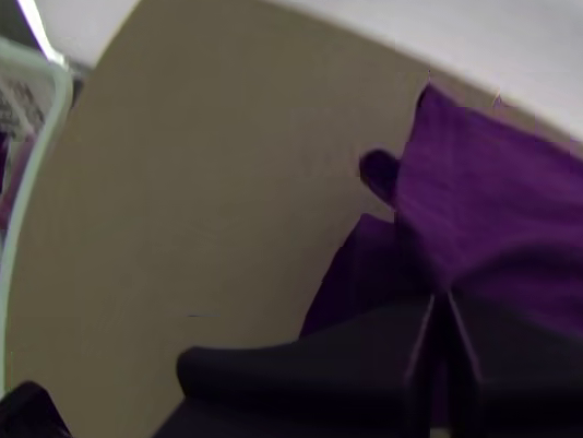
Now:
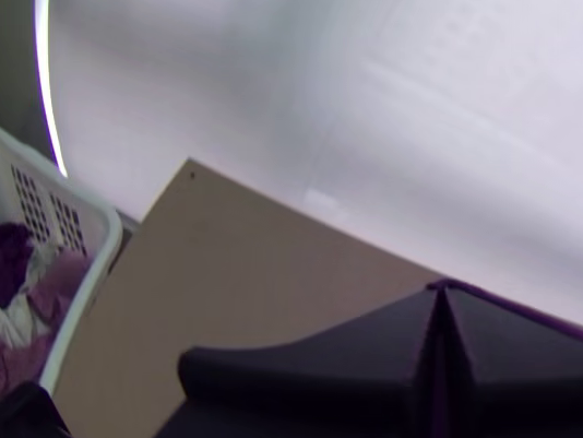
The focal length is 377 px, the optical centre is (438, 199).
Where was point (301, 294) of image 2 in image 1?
[321, 131]
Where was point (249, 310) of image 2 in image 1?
[240, 164]
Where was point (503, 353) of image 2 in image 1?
on the gripper
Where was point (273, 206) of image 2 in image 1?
[283, 11]
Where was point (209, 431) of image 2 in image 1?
on the gripper
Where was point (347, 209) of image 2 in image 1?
[393, 9]
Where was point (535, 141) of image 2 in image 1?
out of view
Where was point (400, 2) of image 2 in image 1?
out of view
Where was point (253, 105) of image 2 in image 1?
out of view
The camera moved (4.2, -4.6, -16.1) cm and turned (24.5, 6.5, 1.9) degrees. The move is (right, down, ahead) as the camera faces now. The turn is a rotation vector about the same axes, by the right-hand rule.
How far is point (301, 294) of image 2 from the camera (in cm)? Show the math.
In image 1: (321, 131)
Lens distortion: too large to triangulate
Estimated depth ≈ 44.2 cm
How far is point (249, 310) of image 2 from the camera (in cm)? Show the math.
In image 1: (240, 164)
Lens distortion: too large to triangulate
Estimated depth ≈ 39.1 cm
